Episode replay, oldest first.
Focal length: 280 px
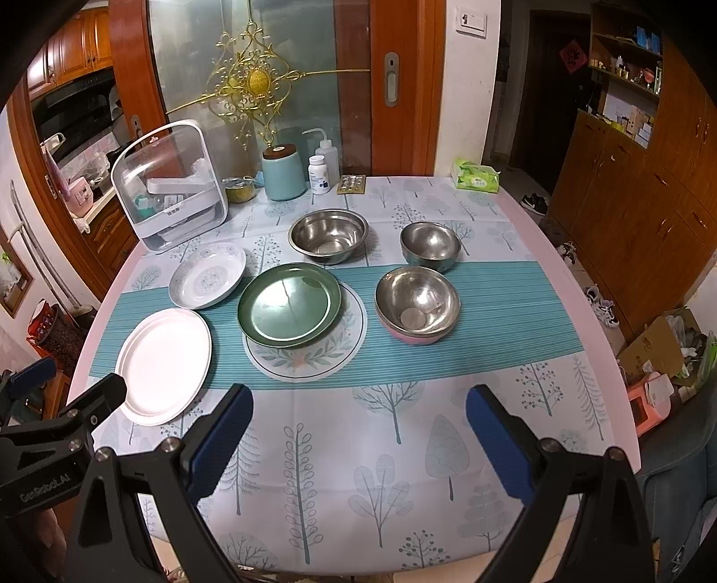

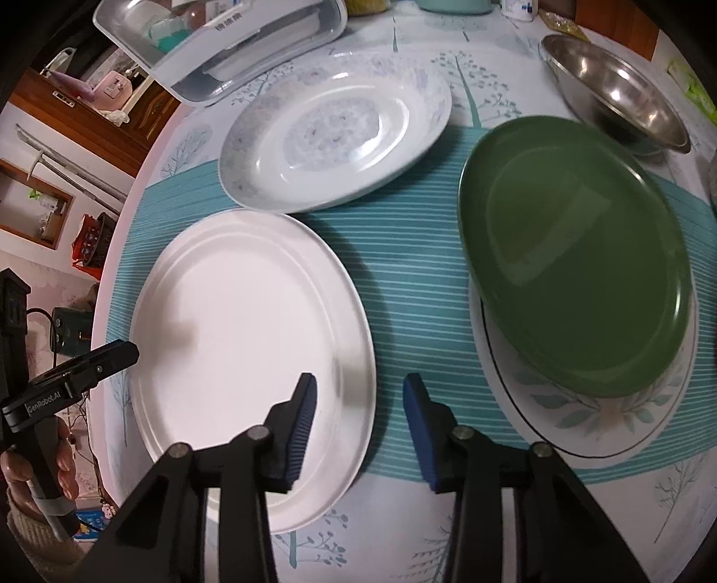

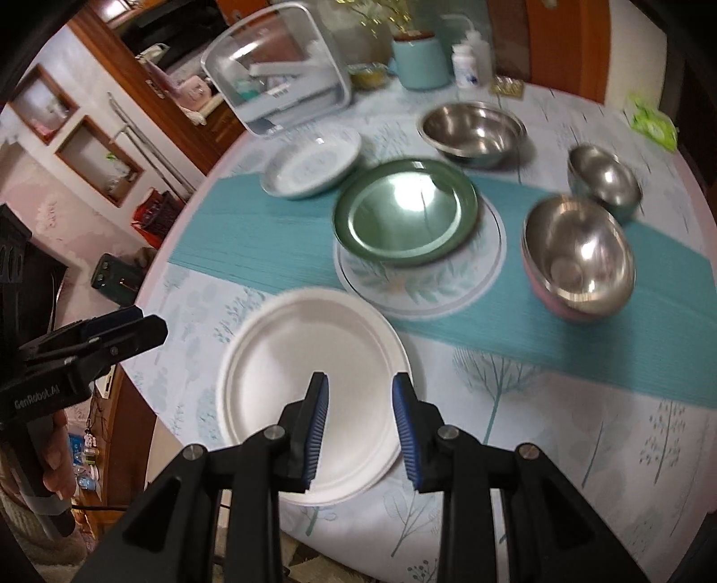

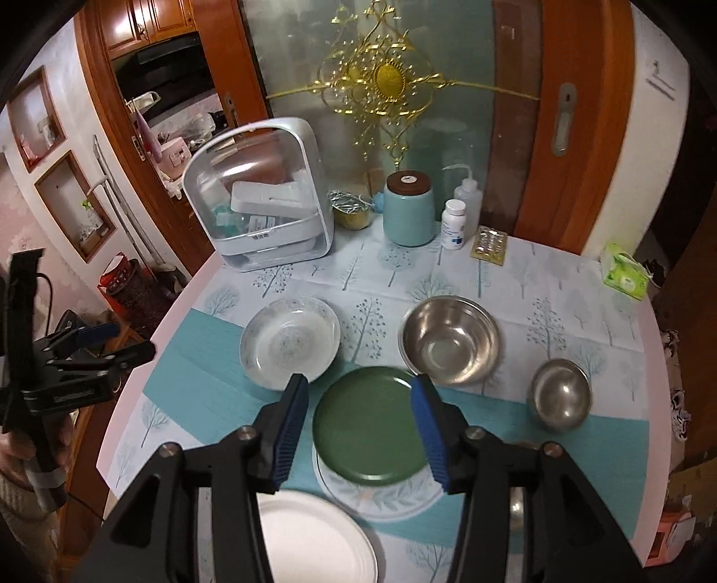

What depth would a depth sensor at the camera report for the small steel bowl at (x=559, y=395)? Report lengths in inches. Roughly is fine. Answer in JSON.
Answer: {"value_in": 12}
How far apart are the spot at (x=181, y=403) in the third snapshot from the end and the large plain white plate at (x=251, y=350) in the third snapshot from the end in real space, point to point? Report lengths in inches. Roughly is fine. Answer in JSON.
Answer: {"value_in": 4}
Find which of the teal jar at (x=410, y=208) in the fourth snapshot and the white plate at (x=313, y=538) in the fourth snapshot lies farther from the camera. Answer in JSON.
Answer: {"value": "teal jar"}
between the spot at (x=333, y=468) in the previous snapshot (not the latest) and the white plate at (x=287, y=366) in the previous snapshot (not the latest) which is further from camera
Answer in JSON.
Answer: {"value": "white plate at (x=287, y=366) in the previous snapshot (not the latest)"}
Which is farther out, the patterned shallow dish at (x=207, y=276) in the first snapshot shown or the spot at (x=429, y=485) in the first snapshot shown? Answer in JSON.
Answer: {"value": "patterned shallow dish at (x=207, y=276) in the first snapshot shown"}
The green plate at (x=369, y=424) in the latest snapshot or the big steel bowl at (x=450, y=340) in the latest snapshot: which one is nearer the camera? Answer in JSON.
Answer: {"value": "green plate"}
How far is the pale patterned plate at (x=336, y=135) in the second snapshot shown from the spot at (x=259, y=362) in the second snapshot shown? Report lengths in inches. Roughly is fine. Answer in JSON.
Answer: {"value_in": 7}
